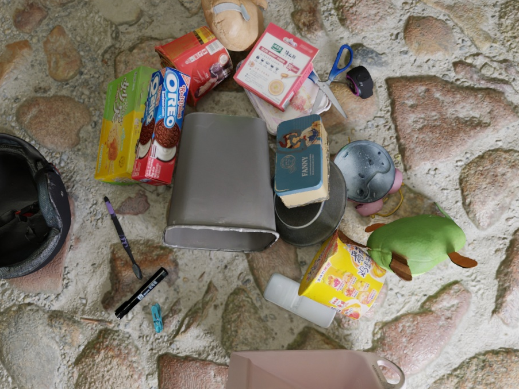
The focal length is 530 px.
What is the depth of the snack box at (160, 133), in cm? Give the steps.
Opposite edges: (171, 67), (149, 183)
Real size ≈ 21.2 cm
Apparent size = √((171 − 149)² + (183 − 67)²) = 118 px
Depth = focal length × real size / apparent size = 530 × 21.2 / 118 = 95.2 cm
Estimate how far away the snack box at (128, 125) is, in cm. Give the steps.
Opposite edges: (137, 67), (117, 184)
Real size ≈ 23.2 cm
Apparent size = √((137 − 117)² + (184 − 67)²) = 119 px
Depth = focal length × real size / apparent size = 530 × 23.2 / 119 = 103.3 cm
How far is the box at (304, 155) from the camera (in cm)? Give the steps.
Opposite edges: (303, 116), (302, 206)
Real size ≈ 15.9 cm
Apparent size = √((303 − 302)² + (206 − 116)²) = 90 px
Depth = focal length × real size / apparent size = 530 × 15.9 / 90 = 93.6 cm
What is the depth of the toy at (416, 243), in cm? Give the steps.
Opposite edges: (338, 231), (476, 264)
Real size ≈ 24.4 cm
Apparent size = √((476 − 338)² + (264 − 231)²) = 142 px
Depth = focal length × real size / apparent size = 530 × 24.4 / 142 = 91.1 cm
